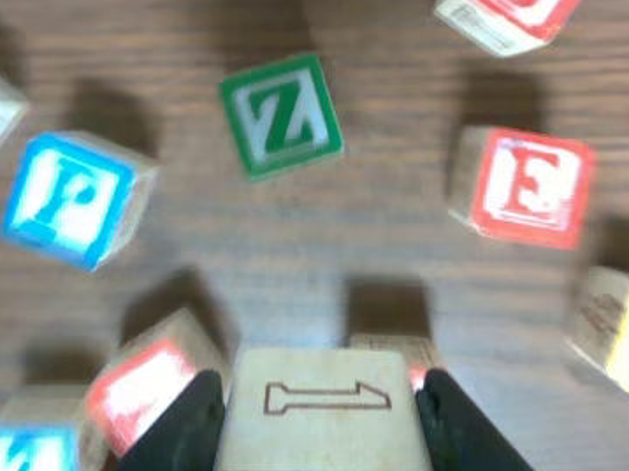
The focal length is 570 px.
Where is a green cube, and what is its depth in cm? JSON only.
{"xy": [278, 104], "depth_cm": 16.2}
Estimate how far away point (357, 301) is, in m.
0.20
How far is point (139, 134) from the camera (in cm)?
19.1
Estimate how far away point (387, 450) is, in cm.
7.3
